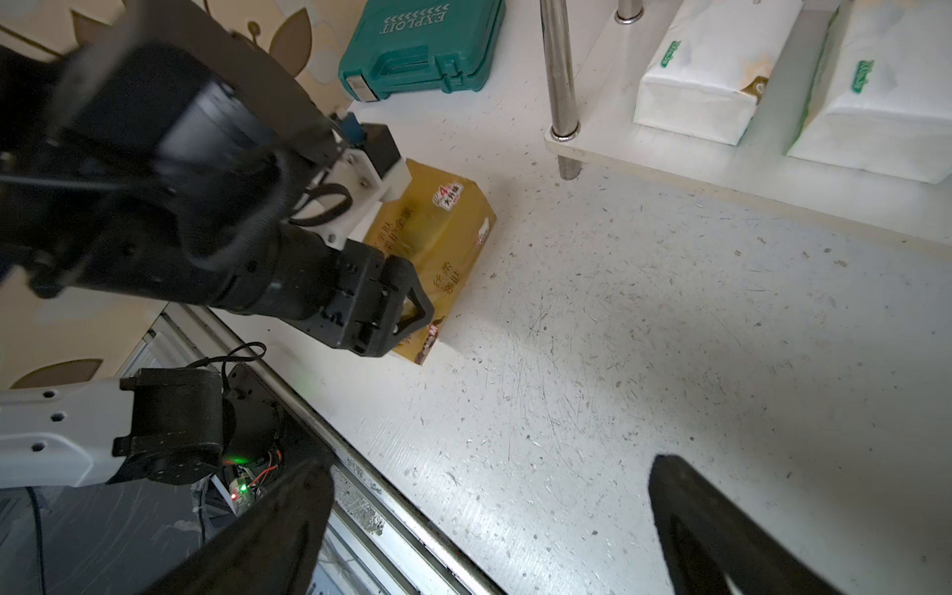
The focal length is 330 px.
Relative to the gripper, where exactly is the white tissue box at (709, 71): left/right, above/below, ahead/behind? Answer in a sentence. Go 176 millimeters right, 116 millimeters up and 245 millimeters forward.
